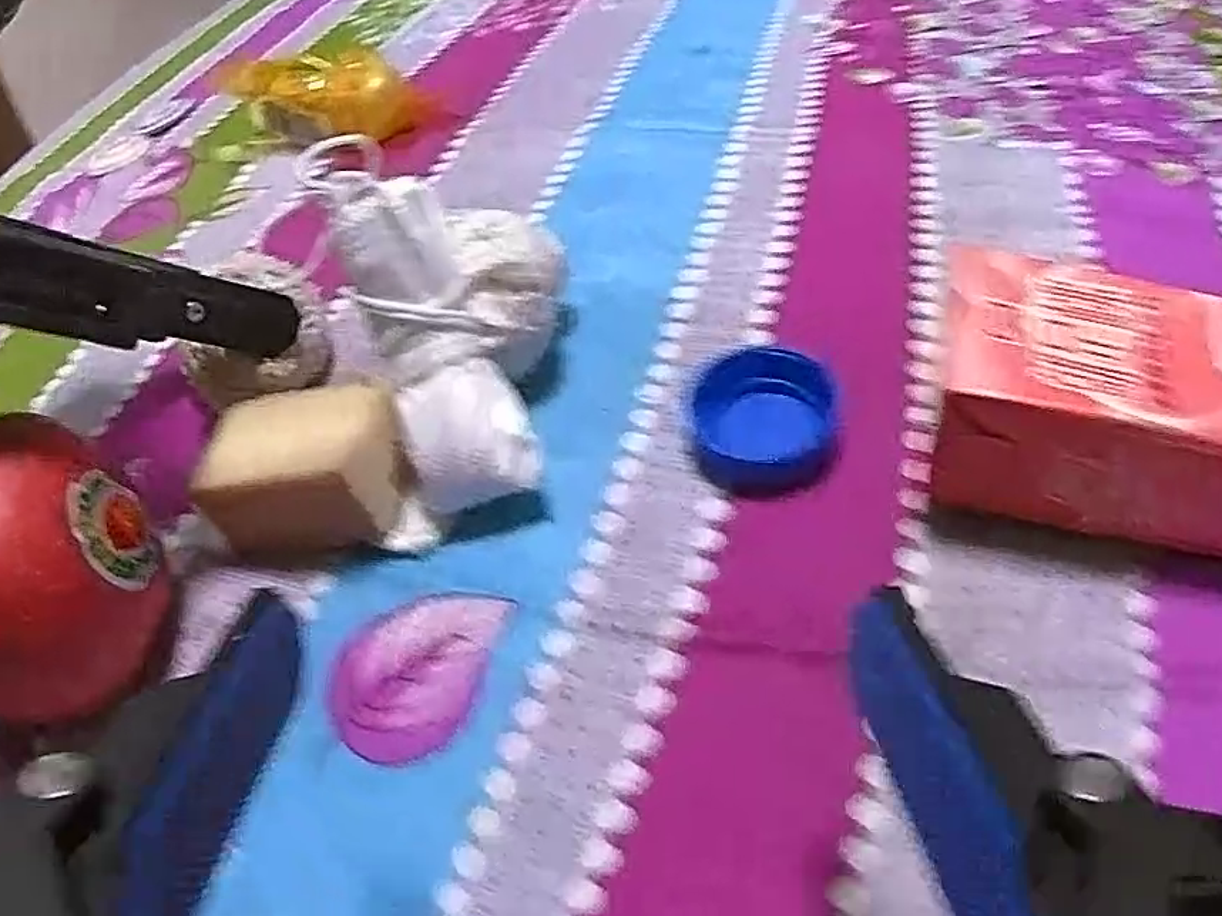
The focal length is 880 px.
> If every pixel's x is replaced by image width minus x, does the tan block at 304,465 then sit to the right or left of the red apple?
left
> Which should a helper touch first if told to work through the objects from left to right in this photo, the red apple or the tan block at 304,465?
the red apple
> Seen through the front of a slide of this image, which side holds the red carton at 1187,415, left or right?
right
